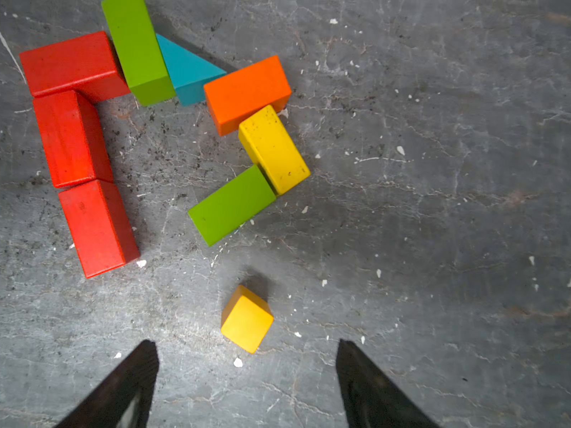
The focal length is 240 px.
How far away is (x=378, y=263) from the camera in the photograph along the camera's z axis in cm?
22.8

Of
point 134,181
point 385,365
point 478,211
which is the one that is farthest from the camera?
point 478,211

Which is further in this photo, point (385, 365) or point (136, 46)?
point (385, 365)

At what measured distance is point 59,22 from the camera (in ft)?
0.558

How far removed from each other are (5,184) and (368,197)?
0.983ft

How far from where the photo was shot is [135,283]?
0.182m

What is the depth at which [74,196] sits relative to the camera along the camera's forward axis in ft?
0.483

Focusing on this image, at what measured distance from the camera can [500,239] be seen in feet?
0.835

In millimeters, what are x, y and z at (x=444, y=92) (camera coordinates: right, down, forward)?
(144, -104, 243)

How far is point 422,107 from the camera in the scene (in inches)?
9.38

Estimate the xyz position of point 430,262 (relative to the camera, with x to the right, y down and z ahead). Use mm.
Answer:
(129, 41, 238)

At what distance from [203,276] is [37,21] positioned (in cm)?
23.3

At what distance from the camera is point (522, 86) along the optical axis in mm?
261

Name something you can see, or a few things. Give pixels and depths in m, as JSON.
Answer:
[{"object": "unfinished heart", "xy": [71, 139], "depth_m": 0.147}, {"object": "orange-yellow cube", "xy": [246, 319], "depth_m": 0.171}, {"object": "teal triangle", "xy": [186, 72], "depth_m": 0.164}]

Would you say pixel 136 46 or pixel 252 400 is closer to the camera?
pixel 136 46

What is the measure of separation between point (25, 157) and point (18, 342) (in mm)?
137

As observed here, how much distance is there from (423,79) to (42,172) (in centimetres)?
33.5

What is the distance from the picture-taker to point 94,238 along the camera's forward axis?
0.150 metres
